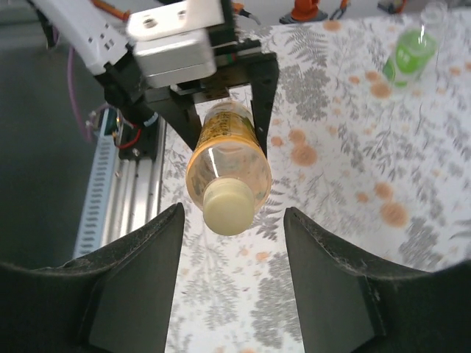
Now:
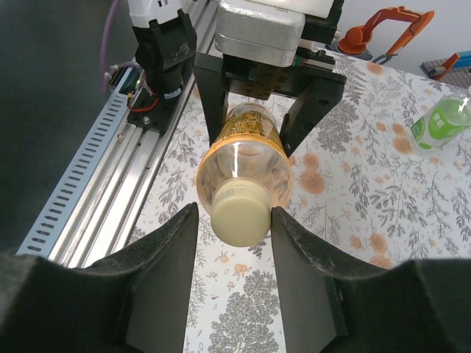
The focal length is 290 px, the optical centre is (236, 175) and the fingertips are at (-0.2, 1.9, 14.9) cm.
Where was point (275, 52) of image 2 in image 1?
[198, 68]
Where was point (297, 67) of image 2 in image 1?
[231, 63]
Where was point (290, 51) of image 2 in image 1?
[208, 61]
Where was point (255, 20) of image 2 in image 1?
[167, 53]
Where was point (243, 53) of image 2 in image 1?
[173, 80]
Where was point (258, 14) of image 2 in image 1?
[167, 47]
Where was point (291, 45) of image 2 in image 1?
[206, 57]
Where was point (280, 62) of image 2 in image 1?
[206, 73]
